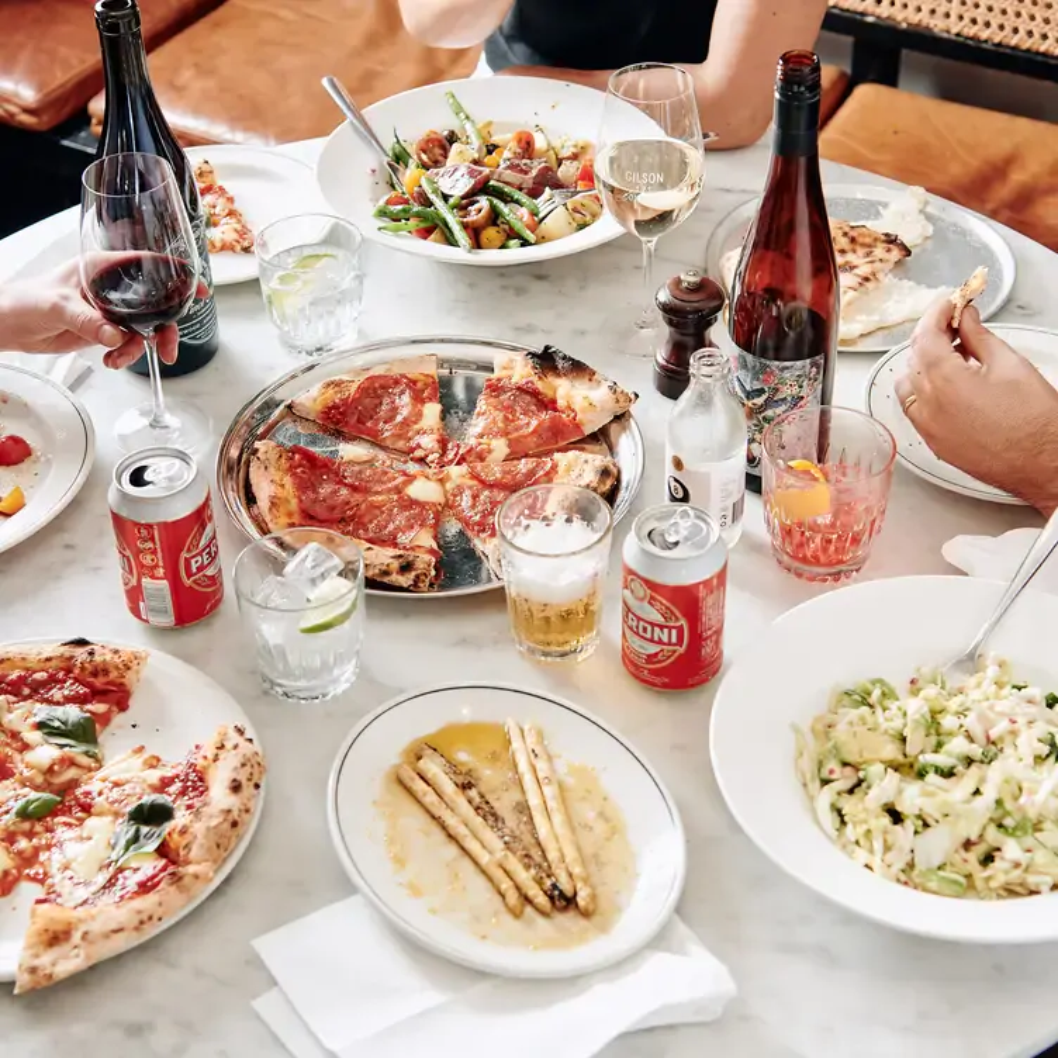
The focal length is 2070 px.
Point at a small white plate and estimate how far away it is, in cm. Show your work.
Position in the image: (569, 746)
Edges: (332, 768), (681, 878)
Span in the image = sqrt((681 - 332)**2 + (878 - 768)**2) = 366 px
Physical span ~ 20.8 cm
Distance = focal length * physical span / span in the image = 2070 * 20.8 / 366 = 117.6 cm
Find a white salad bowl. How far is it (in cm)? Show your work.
Position in the image: (483, 103)
Edges: (317, 179), (654, 125)
Span in the image = sqrt((654 - 317)**2 + (179 - 125)**2) = 341 px
Physical span ~ 29.2 cm
Distance = focal length * physical span / span in the image = 2070 * 29.2 / 341 = 177.3 cm
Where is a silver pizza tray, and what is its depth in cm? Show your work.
Position in the image: (457, 412)
Edges: (225, 434), (639, 459)
Span in the image = sqrt((639 - 225)**2 + (459 - 434)**2) = 415 px
Physical span ~ 29.0 cm
Distance = focal length * physical span / span in the image = 2070 * 29.0 / 415 = 144.7 cm
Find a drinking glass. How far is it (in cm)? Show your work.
Position in the image: (142, 279)
Edges: (123, 155), (165, 445)
Span in the image = sqrt((165 - 123)**2 + (445 - 155)**2) = 293 px
Physical span ~ 19.4 cm
Distance = focal length * physical span / span in the image = 2070 * 19.4 / 293 = 137.1 cm
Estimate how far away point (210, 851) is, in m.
1.153
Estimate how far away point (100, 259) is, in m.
1.367
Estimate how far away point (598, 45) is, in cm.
209.2
